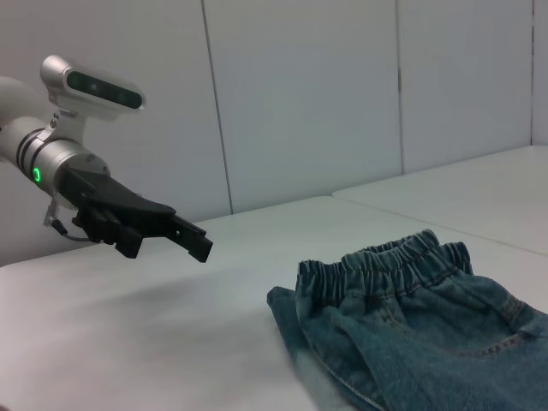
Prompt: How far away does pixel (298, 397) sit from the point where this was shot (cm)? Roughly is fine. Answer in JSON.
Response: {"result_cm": 39}

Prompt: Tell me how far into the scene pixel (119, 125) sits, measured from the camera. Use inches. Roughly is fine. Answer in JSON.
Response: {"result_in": 32}

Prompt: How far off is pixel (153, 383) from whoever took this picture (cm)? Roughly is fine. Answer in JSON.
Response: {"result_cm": 43}

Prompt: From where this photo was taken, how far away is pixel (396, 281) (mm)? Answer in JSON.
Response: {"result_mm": 476}

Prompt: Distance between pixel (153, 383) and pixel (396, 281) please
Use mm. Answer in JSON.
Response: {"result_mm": 229}

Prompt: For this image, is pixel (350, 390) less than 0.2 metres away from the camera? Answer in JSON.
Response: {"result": false}

